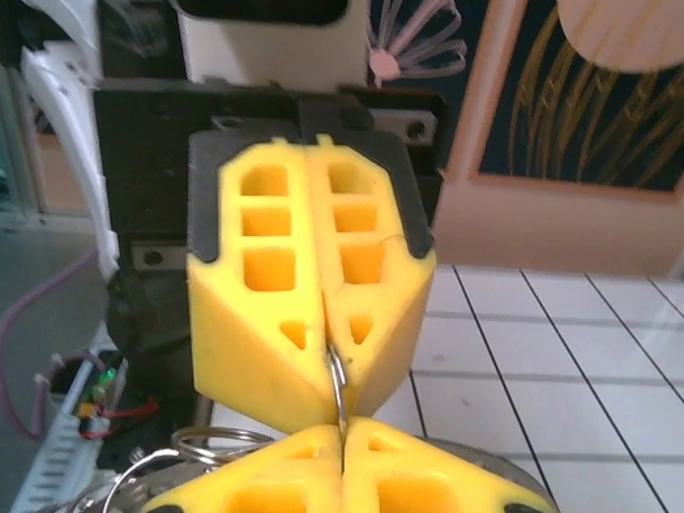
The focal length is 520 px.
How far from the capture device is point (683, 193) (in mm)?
778

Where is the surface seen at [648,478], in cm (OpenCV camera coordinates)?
(28.0, 20.4, 47.4)

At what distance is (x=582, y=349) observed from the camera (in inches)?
24.31

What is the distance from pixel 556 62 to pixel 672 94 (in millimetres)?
174

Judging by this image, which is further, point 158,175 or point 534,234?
point 534,234

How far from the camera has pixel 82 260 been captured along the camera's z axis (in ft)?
2.04

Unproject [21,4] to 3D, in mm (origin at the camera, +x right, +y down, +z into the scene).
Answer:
(-242, -190, 381)

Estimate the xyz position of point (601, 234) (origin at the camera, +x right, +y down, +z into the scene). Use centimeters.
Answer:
(39.9, -3.4, 80.2)

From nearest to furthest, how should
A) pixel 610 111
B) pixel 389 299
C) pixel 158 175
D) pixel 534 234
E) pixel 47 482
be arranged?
pixel 389 299 < pixel 158 175 < pixel 47 482 < pixel 610 111 < pixel 534 234

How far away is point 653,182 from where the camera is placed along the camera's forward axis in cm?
76.4

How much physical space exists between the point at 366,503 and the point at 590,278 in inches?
30.56

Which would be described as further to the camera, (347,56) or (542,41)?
(542,41)

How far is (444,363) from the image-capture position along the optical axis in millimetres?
567

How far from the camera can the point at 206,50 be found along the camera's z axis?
142 mm

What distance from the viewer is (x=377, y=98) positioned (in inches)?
6.15

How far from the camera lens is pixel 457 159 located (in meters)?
0.72

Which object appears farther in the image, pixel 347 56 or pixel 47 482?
pixel 47 482

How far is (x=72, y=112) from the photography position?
0.40 meters

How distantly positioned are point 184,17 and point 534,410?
507 millimetres

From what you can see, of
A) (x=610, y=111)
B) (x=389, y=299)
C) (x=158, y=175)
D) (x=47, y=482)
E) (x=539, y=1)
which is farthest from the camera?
(x=610, y=111)

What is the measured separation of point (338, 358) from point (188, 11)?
0.302 feet

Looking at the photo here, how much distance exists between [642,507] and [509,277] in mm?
339

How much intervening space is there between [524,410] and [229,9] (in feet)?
1.64
